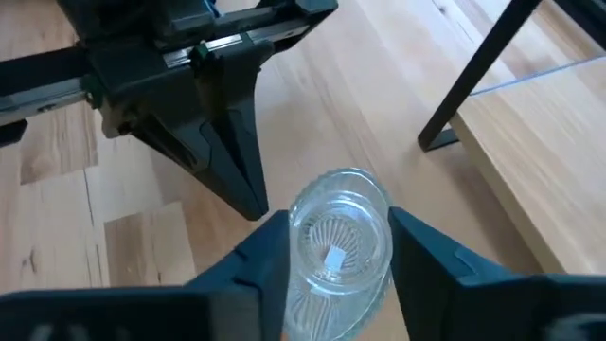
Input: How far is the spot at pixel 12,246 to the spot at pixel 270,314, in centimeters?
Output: 18.2 centimeters.
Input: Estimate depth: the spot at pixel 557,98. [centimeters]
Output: 17.8 centimeters.
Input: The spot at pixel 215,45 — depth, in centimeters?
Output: 13.1 centimeters.
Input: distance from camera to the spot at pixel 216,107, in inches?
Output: 5.4 inches.
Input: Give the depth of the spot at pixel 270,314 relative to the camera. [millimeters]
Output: 74 millimeters.
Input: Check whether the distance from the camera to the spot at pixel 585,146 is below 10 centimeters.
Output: No.
